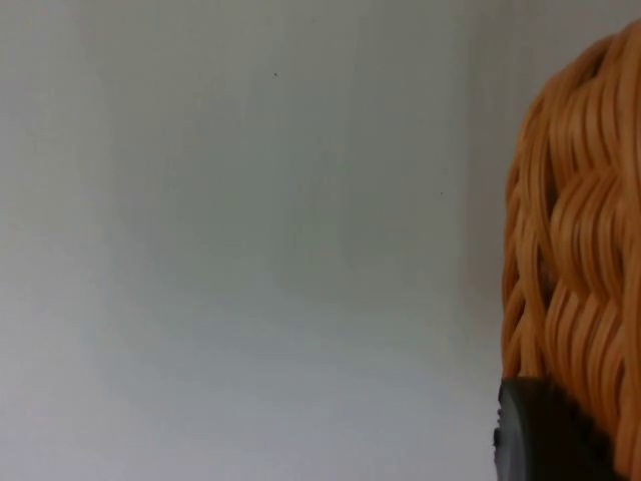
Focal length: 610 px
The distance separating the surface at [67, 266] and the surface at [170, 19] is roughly 10.3 centimeters.
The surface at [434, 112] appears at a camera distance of 27.5 centimeters.
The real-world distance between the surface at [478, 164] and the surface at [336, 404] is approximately 12.8 centimeters.
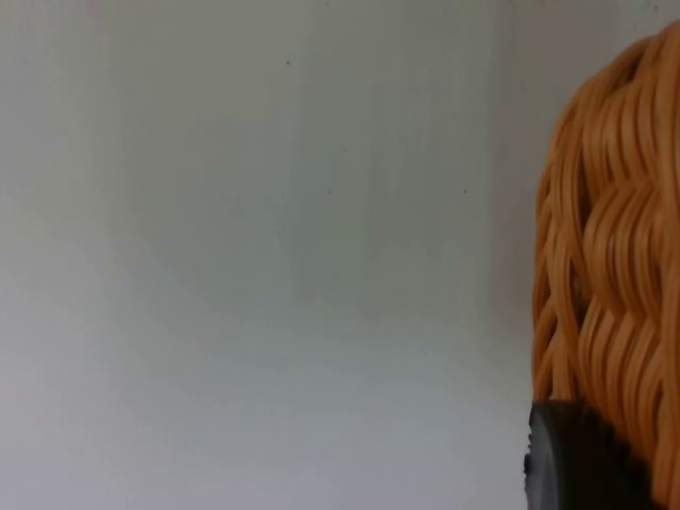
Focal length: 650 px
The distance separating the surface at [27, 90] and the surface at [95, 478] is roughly 14.4 centimeters.
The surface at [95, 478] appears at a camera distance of 25.1 centimeters.
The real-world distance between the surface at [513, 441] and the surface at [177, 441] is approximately 15.2 centimeters.
